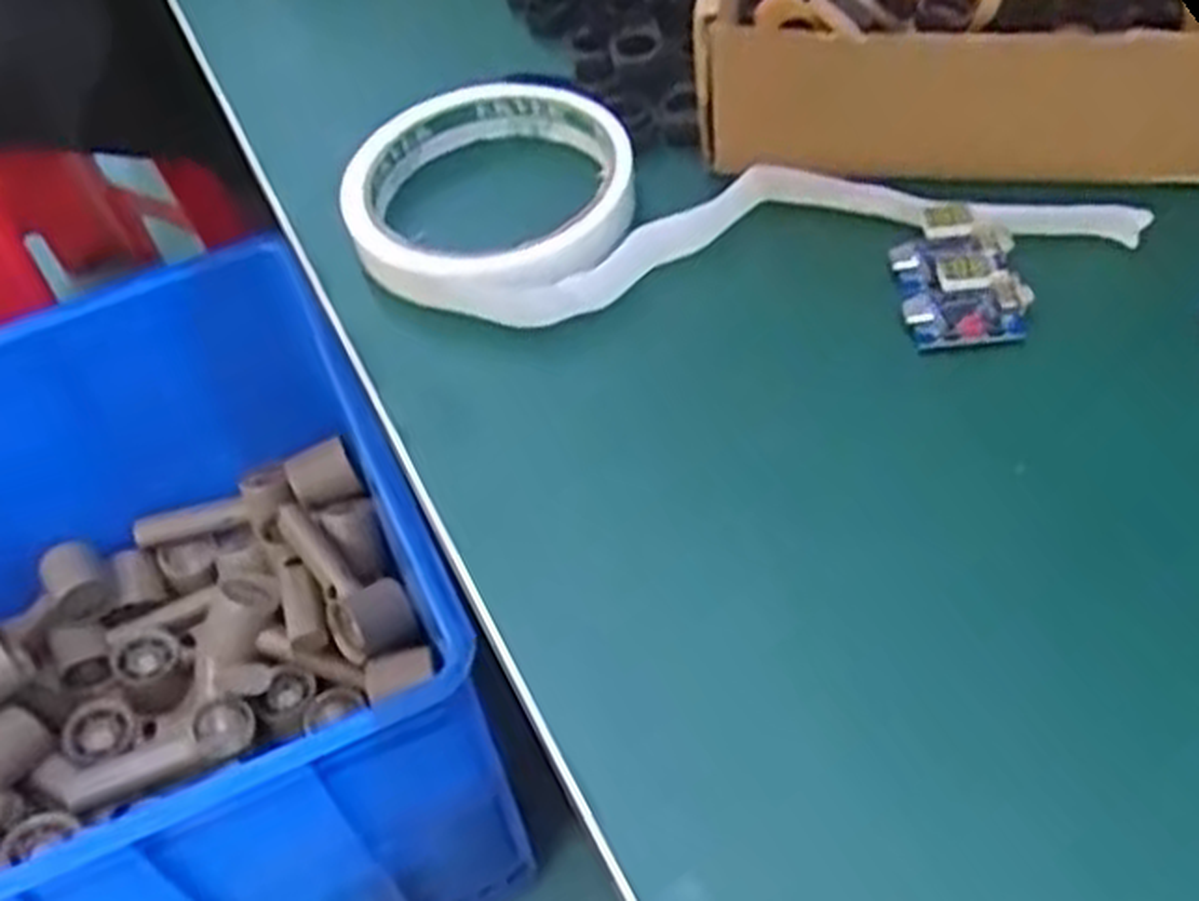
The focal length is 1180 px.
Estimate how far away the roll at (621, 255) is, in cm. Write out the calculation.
Edges: (416, 102), (1128, 245)
Physical span ≈ 22.5 cm
Apparent span = √((1128 − 416)² + (245 − 102)²) = 726 px
Distance from the camera = focal length × physical span / apparent span = 1180 × 22.5 / 726 = 36.6 cm
